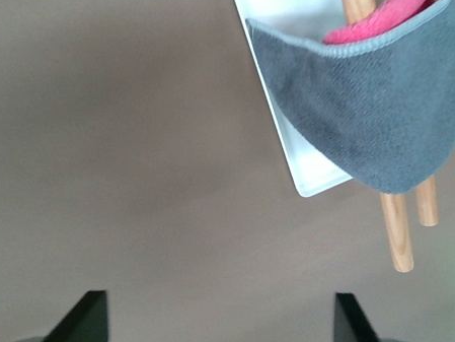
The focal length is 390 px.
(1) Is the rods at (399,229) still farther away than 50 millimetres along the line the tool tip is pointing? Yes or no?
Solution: yes
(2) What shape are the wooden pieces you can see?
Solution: Long rods with rounded ends
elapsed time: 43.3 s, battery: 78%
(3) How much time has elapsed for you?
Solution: 43.3 s
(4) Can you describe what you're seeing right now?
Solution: A white tray on a plain greyish-brown surface holds a blue-grey cloth, a bright pink cloth and some wooden rods, with two dark gripper fingers at the bottom edge.
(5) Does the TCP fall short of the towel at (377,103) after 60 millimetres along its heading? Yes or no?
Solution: no
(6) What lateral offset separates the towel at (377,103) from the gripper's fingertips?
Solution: right: 74 millimetres
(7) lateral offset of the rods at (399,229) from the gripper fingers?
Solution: right: 109 millimetres
